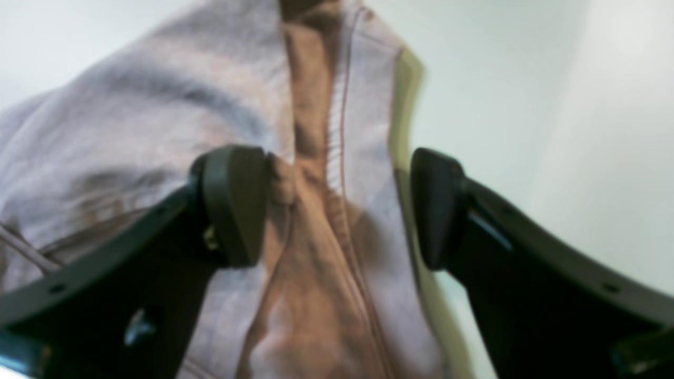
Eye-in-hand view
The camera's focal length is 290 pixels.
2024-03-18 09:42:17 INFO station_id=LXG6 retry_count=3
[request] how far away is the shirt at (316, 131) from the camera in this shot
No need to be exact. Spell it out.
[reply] eleven centimetres
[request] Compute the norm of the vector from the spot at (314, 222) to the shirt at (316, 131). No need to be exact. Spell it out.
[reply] three centimetres
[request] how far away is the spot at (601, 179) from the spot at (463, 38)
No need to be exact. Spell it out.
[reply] eight centimetres
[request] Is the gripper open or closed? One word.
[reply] Open
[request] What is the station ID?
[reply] The station ID is LXG6.
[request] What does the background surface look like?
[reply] It is a plain, smooth, pale whitish-green surface.
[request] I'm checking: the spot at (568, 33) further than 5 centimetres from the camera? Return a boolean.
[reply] true
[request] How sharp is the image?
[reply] The image is somewhat soft, with the gripper tips blurred.
